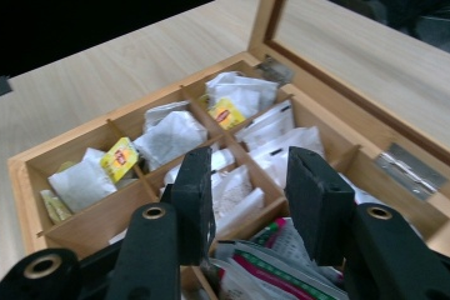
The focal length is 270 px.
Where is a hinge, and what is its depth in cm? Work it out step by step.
Location: (416, 176)
Endpoints: (400, 183), (418, 160)
Size in pixels = sqrt((418 - 400)^2 + (183 - 160)^2) = 29 px
True size ≈ 1.9 cm
Distance = focal length * true size / size in pixels = 270 * 1.9 / 29 = 17.7 cm
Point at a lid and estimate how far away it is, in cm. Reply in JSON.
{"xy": [421, 89], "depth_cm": 33.6}
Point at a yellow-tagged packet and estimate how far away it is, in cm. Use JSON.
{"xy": [120, 159], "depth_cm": 19.9}
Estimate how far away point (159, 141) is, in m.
0.207
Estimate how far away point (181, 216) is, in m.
0.072
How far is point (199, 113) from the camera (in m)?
0.234
